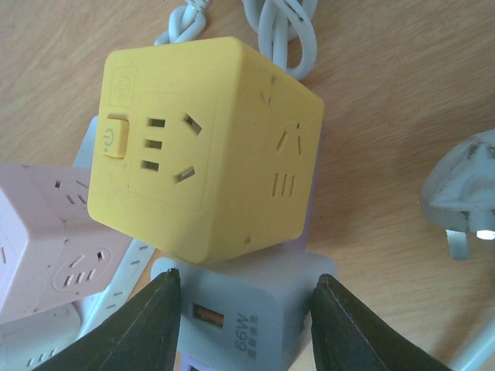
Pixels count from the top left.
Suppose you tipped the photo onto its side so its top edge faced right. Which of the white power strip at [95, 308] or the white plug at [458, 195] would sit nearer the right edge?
the white plug
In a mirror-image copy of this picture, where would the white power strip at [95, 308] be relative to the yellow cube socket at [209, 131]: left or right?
right
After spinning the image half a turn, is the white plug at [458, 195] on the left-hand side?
yes
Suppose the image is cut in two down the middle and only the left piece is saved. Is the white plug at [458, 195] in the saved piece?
no
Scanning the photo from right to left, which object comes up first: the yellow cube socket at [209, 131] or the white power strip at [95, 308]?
the yellow cube socket
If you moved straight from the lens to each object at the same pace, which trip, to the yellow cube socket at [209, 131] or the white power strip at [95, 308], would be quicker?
the yellow cube socket
